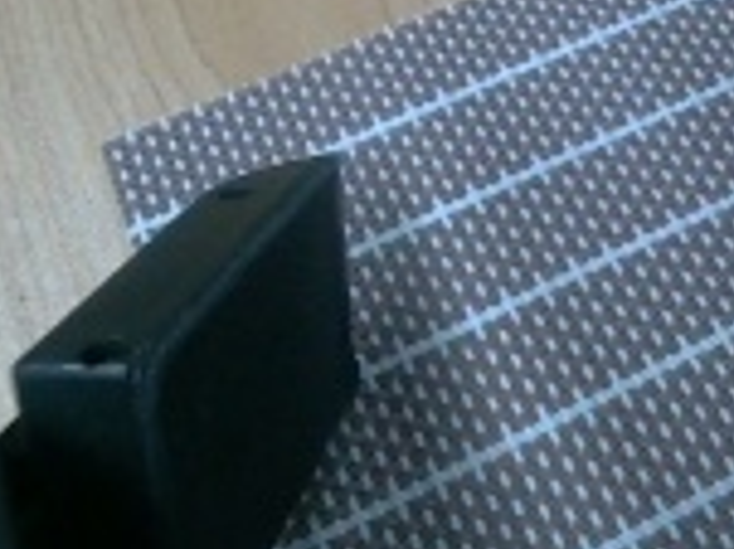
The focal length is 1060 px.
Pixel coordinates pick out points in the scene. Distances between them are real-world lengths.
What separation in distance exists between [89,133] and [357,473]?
0.169ft

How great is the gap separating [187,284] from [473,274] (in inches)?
1.60

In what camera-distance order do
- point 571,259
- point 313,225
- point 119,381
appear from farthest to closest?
point 571,259
point 313,225
point 119,381

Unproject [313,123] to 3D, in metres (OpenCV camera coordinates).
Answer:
(-0.005, -0.017, 0.120)

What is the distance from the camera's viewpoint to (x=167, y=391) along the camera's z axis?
0.221 feet

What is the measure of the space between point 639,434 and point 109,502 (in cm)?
4.9

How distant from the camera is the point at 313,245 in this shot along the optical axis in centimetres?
8.6

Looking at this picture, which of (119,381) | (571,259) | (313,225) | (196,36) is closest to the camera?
(119,381)

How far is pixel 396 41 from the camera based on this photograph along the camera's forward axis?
12.2 centimetres

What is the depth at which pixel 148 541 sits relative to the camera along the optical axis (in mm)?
69

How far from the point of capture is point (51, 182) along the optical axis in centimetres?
12.4

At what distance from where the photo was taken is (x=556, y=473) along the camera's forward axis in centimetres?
9.7

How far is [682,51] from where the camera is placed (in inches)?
4.46

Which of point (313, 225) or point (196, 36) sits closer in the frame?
point (313, 225)

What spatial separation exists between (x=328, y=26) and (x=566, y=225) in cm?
3.9

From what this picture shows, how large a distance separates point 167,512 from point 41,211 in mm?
63

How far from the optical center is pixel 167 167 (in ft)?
0.40

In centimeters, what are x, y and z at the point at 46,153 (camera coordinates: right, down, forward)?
(-3.4, -1.4, 12.6)

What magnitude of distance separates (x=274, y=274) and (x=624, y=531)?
40 mm

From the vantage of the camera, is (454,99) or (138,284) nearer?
(138,284)

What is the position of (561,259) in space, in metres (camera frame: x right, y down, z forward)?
(0.020, -0.001, 0.106)

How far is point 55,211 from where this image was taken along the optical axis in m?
0.12
